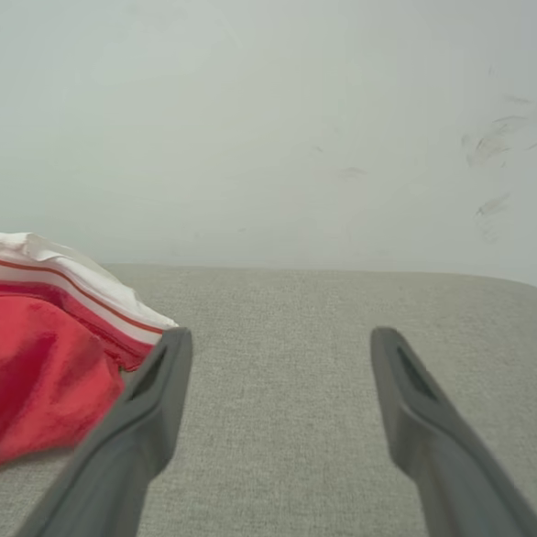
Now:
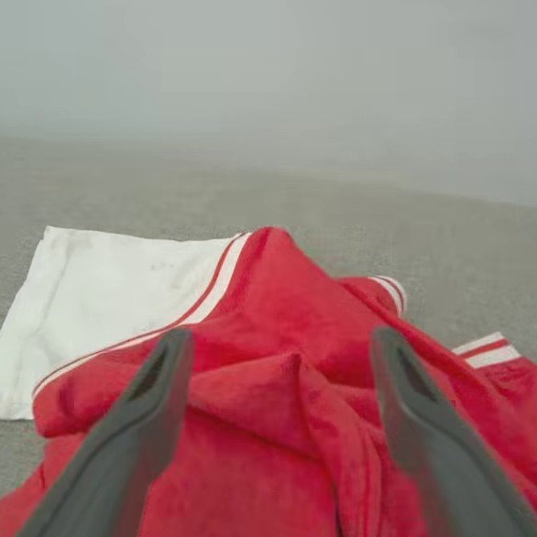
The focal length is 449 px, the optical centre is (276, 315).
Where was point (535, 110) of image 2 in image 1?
[396, 211]
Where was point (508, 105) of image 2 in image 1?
[377, 209]
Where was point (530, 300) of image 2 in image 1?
[405, 309]
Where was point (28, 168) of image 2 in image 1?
hidden
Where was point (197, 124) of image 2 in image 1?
[149, 241]
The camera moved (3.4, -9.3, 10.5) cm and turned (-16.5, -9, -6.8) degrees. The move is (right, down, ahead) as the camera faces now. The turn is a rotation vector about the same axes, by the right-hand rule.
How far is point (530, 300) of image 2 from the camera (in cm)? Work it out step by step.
In image 1: (405, 309)
Lens distortion: small
With the camera's turn undone = (405, 309) rotated by (16.5, 9, 6.8) degrees = (502, 193)
Parallax in y = 193 - 300 = -107 px
Pixels from centre = 193 - 315 = -122 px
Depth = (focal length * move down - pixels from centre * move ahead) / parallax = (449 * (-9.3) - (-122) * 10.5) / (-107) = (-4175.7 - (-1281)) / (-107) = -2894.7 / (-107) = 27.1 cm
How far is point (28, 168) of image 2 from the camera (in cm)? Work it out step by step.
In image 1: hidden, so can't triangulate
Estimated depth ~ 37.8 cm
